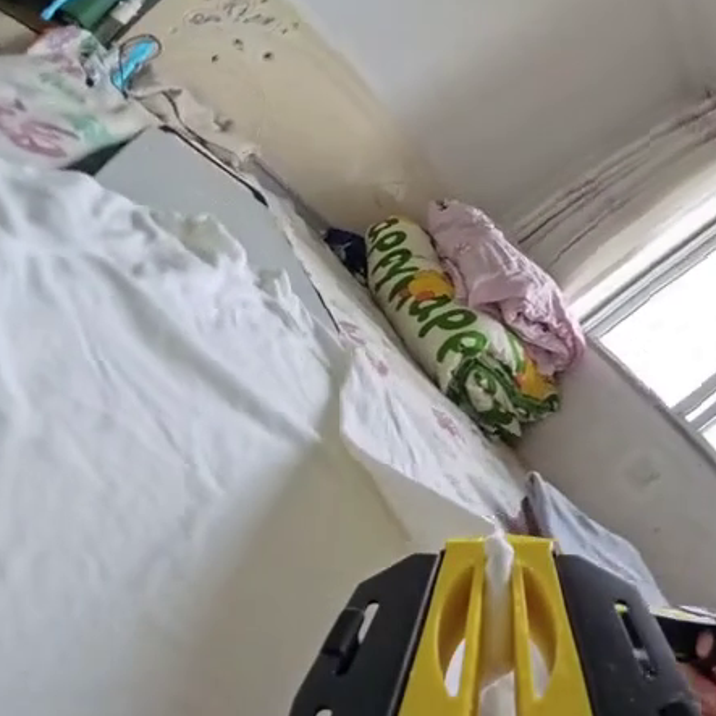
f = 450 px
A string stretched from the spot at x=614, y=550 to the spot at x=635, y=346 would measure 1.69 metres.
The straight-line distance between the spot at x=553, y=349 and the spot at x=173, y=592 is 1.92 metres.
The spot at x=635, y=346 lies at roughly 2.20 metres from the camera.
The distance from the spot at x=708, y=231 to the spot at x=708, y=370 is 0.98 metres.
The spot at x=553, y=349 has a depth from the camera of 1.89 metres.
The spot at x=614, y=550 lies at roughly 0.86 metres from the camera.
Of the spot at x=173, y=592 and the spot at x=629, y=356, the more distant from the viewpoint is the spot at x=629, y=356.
